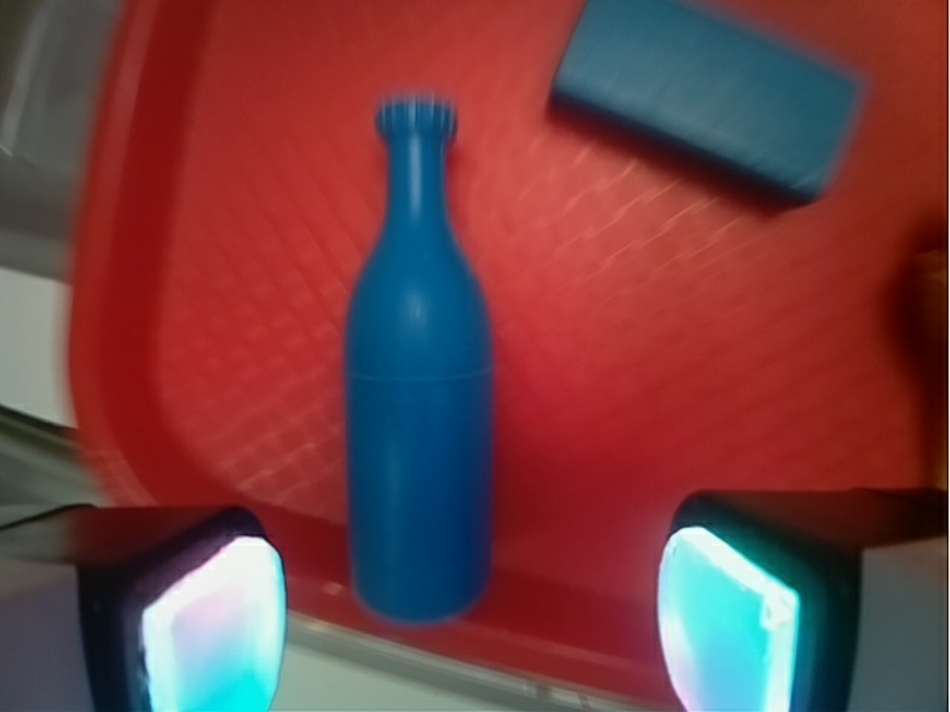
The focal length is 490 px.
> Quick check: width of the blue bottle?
3.7 centimetres
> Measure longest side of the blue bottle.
13.0 centimetres
